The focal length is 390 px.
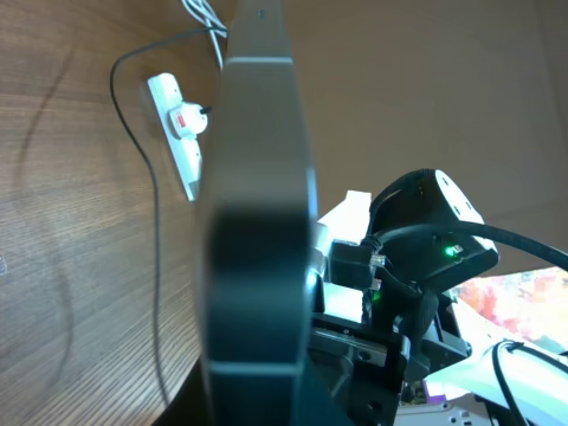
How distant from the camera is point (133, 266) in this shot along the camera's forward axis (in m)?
0.46

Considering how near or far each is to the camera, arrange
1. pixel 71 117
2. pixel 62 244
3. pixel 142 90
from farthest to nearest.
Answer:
pixel 142 90 → pixel 71 117 → pixel 62 244

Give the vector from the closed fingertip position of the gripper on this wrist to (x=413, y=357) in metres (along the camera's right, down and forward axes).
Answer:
(0.097, 0.066, 0.176)

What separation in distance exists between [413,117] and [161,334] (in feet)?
2.38

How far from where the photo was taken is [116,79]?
50.1cm

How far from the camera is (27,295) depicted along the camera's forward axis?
12.55 inches

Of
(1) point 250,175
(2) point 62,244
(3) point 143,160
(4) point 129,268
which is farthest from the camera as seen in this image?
(3) point 143,160

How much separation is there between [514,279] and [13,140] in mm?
2615

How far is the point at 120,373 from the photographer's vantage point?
0.40m

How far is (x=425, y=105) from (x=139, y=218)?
696mm

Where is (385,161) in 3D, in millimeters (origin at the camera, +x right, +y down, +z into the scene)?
(240, -123, 943)

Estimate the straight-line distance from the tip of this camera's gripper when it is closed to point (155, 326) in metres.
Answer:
0.42

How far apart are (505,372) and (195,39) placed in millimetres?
756

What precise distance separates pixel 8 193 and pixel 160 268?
0.22 meters

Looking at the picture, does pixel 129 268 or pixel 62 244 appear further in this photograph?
pixel 129 268

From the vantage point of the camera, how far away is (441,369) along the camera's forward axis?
28.9cm

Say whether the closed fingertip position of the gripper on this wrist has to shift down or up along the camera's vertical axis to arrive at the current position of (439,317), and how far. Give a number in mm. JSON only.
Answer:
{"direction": "down", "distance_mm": 47}

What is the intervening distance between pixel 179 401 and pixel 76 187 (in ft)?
1.31

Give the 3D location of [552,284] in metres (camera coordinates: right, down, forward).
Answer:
(1.522, 0.409, 2.298)

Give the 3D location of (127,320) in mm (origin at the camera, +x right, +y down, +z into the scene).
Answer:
(-180, 123, 425)

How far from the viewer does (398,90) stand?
899 millimetres

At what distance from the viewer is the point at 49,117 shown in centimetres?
38.2

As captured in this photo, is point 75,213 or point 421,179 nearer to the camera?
point 421,179

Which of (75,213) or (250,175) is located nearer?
(250,175)

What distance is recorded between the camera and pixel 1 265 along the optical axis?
0.30 meters

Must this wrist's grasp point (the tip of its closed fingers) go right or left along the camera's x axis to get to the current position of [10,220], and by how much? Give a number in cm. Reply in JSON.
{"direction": "left", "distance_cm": 23.3}

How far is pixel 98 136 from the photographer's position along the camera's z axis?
0.45m
